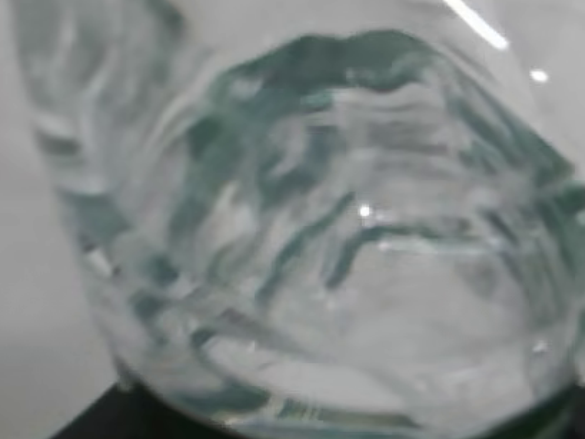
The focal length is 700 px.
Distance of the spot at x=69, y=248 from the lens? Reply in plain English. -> Around 192 millimeters.
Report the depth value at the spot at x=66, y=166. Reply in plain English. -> I'd say 220 millimeters.
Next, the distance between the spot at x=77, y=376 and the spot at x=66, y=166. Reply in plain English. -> The distance is about 70 millimeters.
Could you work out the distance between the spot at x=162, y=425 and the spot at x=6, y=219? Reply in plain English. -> About 106 millimeters, straight-line.
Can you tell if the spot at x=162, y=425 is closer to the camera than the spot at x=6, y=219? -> yes
